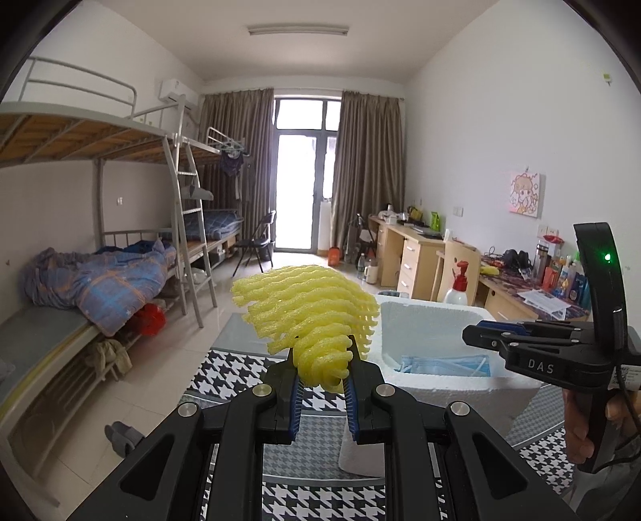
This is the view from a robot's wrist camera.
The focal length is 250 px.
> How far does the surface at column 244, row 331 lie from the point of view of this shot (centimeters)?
around 50.6 centimeters
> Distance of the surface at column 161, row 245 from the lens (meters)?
around 1.349 meters
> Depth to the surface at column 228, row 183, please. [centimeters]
around 349.6 centimeters
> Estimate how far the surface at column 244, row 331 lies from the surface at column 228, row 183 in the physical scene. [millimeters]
around 3651 millimeters
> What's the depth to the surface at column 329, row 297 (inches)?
around 4.4 inches
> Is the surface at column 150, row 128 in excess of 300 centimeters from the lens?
no
